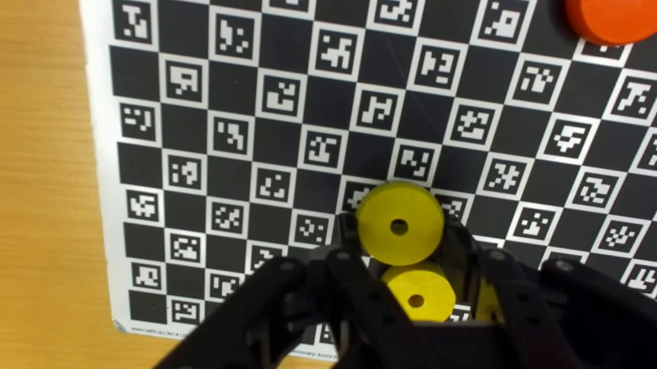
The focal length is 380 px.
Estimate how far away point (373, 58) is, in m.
0.148
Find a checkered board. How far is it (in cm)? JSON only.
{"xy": [277, 103], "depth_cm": 15.6}
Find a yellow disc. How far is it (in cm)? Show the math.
Position in the image: (400, 217)
Opposite edges: (358, 223), (443, 223)
Span in pixels = 443 − 358 = 85 px
Real span ≈ 3.5 cm
Depth = focal length × real span ÷ span in pixels = 380 × 3.5 ÷ 85 = 15.6 cm
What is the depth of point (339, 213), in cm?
16.2
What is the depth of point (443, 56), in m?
0.147
